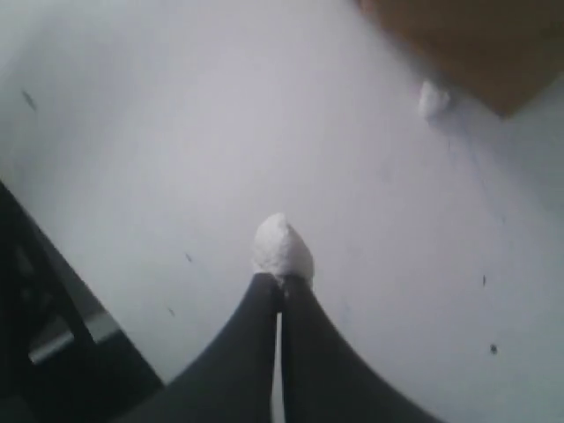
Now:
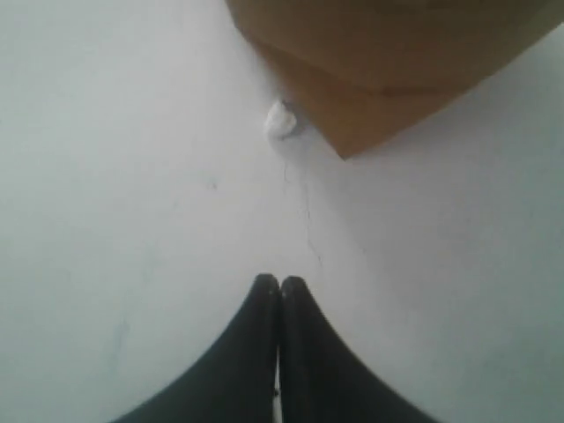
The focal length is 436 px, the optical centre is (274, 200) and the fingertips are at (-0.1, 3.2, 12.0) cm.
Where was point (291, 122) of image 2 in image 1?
[444, 98]
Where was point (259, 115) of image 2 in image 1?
[411, 99]
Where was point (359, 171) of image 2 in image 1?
[522, 126]
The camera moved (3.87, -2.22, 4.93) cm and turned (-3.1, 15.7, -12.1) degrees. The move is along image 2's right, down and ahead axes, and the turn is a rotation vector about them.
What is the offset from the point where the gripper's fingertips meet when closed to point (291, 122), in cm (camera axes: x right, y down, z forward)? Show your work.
Match in image 1: (444, 98)
Lens distortion: small
With the camera's turn undone = (444, 98) rotated by (3.1, -15.7, 12.1) degrees = (337, 105)
Disparity in x = 337 - 291 = 46 px
Pixels from centre = 337 - 274 = 63 px
Depth = (focal length * move right - pixels from centre * move ahead) / disparity = (436 * 3.87 - 63 * 4.93) / 46 = (1687.32 - 310.59) / 46 = 1376.73 / 46 = 29.9 cm
Right of the camera = (x - centre x) * depth / focal length = (291 - 274) * 29.9 / 436 = 1.2 cm
Down from the camera = (y - centre y) * depth / focal length = (122 - 200) * 29.9 / 436 = -5.3 cm
Offset = (right, down, depth) - fingertips = (1.2, -5.3, 29.9) - (-0.1, 3.2, 12.0) = (1.3, -8.5, 17.9) cm
Between the fingers? no
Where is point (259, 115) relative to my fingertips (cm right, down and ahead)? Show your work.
Match in image 1: (411, 99)
Lens distortion: small
With the camera's turn undone = (411, 99) rotated by (3.1, -15.7, 12.1) degrees = (308, 97)
Disparity in x = 308 - 259 = 49 px
Pixels from centre = 308 - 274 = 34 px
Depth = (focal length * move right - pixels from centre * move ahead) / disparity = (436 * 3.87 - 34 * 4.93) / 49 = (1687.32 - 167.62) / 49 = 1519.7 / 49 = 31.0 cm
Right of the camera = (x - centre x) * depth / focal length = (259 - 274) * 31.0 / 436 = -1.1 cm
Down from the camera = (y - centre y) * depth / focal length = (115 - 200) * 31.0 / 436 = -6.0 cm
Offset = (right, down, depth) - fingertips = (-1.1, -6.0, 31.0) - (-0.1, 3.2, 12.0) = (-1.0, -9.2, 19.0) cm
Between the fingers? no
